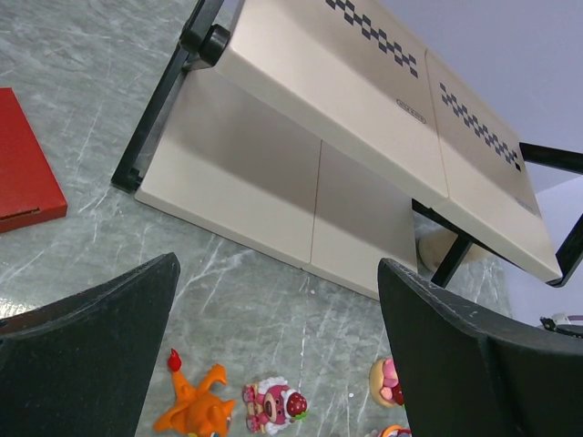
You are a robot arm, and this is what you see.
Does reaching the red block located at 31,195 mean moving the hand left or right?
left

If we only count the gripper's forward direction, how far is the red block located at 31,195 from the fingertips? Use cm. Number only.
13.2

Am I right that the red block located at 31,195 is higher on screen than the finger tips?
yes

